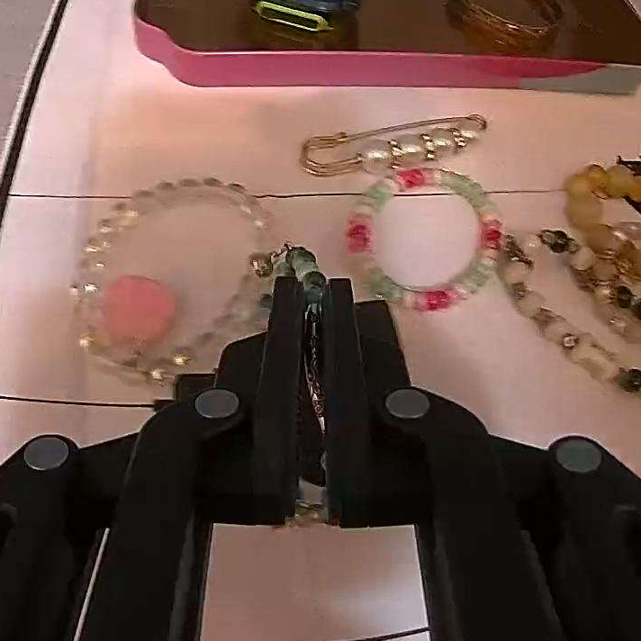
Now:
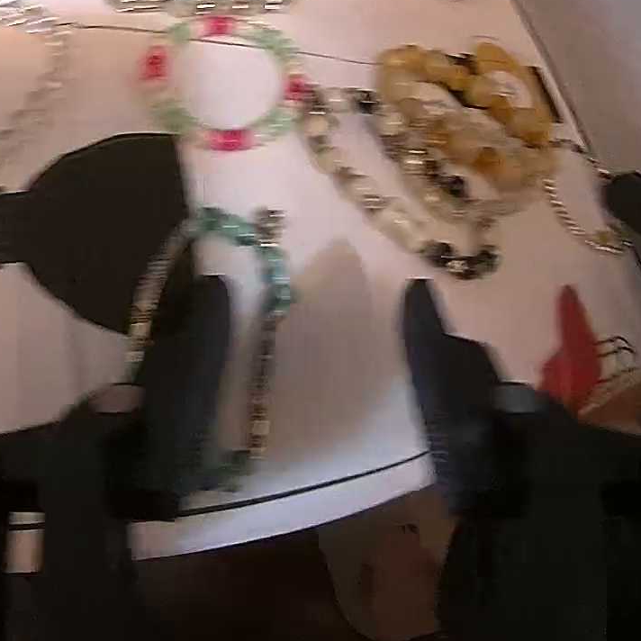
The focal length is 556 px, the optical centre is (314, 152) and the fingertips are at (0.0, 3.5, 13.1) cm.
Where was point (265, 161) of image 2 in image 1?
[469, 314]
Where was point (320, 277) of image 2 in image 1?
[524, 424]
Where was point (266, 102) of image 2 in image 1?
[465, 253]
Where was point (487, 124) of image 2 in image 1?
out of view
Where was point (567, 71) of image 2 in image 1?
out of view
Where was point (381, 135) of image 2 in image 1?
[575, 270]
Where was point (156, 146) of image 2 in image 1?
[369, 315]
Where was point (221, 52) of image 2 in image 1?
[417, 206]
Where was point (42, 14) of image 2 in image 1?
[241, 190]
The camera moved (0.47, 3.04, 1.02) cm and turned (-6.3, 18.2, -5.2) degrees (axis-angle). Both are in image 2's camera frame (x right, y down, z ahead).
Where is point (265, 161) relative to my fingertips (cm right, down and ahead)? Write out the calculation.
Match in image 1: (469, 314)
Lens distortion: too large to triangulate
Depth ≈ 15.9 cm
Right of the camera = (x - centre x) · depth / focal length = (265 - 314) · 15.9 / 556 = -1.4 cm
Down from the camera = (y - centre y) · depth / focal length = (161 - 152) · 15.9 / 556 = 0.3 cm
Offset = (right, down, depth) - fingertips = (-1.4, 0.3, 15.9) - (0.0, 3.5, 13.1) = (-1.4, -3.2, 2.8) cm
Between the fingers? no
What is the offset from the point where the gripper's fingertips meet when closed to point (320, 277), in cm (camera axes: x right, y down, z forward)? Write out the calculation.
Match in image 1: (524, 424)
Lens distortion: too large to triangulate
Depth ≈ 14.7 cm
Right of the camera = (x - centre x) · depth / focal length = (320 - 314) · 14.7 / 556 = 0.2 cm
Down from the camera = (y - centre y) · depth / focal length = (277 - 152) · 14.7 / 556 = 3.3 cm
Offset = (right, down, depth) - fingertips = (0.2, 3.3, 14.7) - (0.0, 3.5, 13.1) = (0.2, -0.2, 1.6) cm
Between the fingers? no
